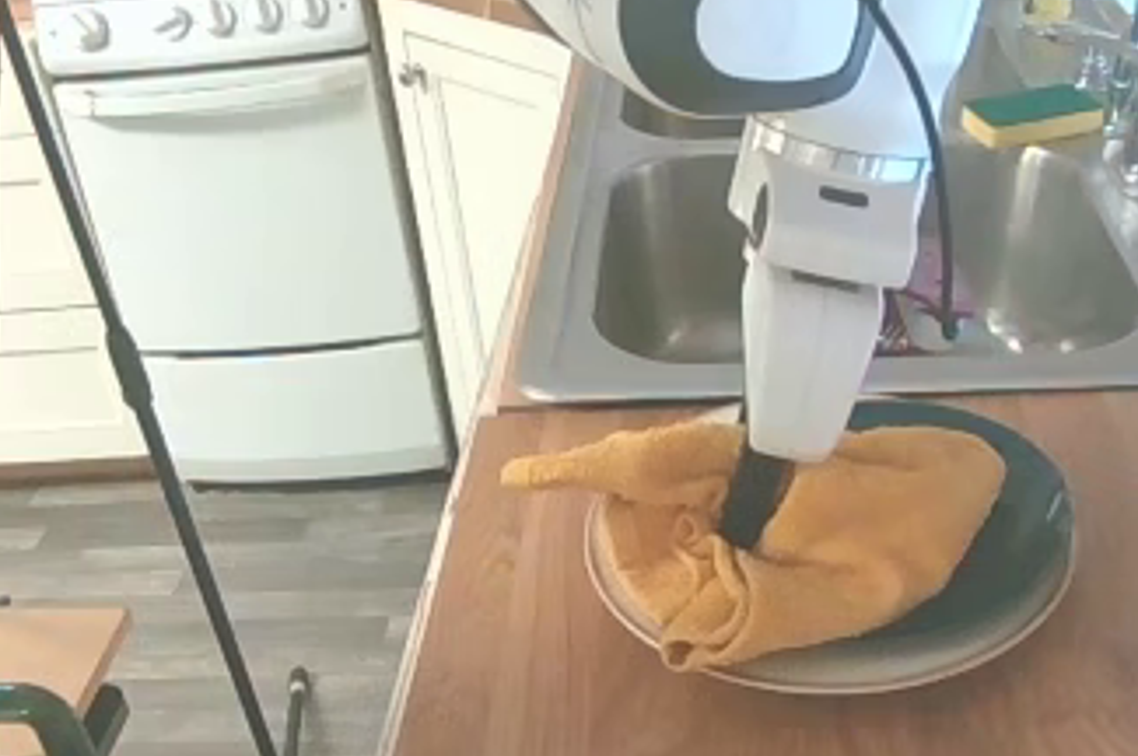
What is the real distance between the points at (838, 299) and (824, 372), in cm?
3.1
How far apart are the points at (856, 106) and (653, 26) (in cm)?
10.6
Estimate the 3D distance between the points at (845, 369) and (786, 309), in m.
0.04
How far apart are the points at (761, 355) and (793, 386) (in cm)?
1.9
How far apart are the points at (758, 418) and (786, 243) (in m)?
0.07
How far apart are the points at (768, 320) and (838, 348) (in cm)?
3.1
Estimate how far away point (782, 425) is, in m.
0.57
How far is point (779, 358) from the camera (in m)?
0.57
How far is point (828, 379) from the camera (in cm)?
56.7
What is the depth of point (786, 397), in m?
0.57
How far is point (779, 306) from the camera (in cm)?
56.3
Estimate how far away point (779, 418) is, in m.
0.57
